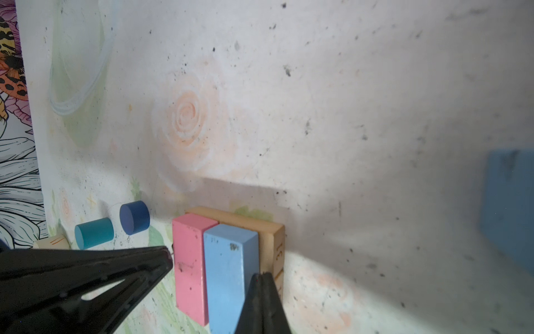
[INFO] the dark blue cylinder at pixel (x=134, y=215) width estimate: 29 millimeters
[INFO] measured depth of the teal short wood cylinder at pixel (x=93, y=233): 229 millimeters
[INFO] the pink slab distance from lens: 113 millimeters
